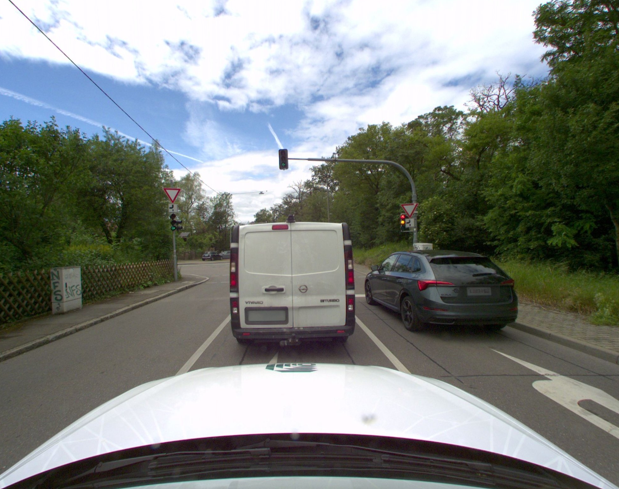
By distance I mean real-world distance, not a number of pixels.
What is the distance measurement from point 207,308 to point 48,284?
3.81 m

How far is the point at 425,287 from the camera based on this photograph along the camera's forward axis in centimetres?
533

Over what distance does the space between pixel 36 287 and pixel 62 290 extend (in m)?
0.52

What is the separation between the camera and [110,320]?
6.87 m

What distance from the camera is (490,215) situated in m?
15.1

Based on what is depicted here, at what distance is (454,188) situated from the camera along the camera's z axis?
1927 cm

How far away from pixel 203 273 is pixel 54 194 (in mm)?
14248

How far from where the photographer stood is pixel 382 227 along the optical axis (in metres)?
28.6

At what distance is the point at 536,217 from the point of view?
12.4 metres

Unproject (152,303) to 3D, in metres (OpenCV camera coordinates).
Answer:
(-4.86, 1.81, 9.05)

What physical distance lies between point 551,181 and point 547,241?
227 cm

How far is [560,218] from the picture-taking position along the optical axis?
38.4 ft

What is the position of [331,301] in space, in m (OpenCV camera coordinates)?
(0.28, 0.79, 4.39)

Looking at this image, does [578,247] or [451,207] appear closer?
[578,247]

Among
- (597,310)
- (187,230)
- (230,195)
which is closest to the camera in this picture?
(597,310)

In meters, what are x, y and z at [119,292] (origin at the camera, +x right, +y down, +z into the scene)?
(-6.55, 1.63, 9.96)

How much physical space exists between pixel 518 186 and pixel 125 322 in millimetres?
14595

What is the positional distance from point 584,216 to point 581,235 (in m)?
0.68

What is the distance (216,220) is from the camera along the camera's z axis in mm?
64430

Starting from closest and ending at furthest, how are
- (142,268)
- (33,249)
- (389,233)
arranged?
(33,249), (142,268), (389,233)

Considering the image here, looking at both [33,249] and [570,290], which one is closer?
[570,290]

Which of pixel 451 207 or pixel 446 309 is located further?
pixel 451 207

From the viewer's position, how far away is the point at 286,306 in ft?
14.1
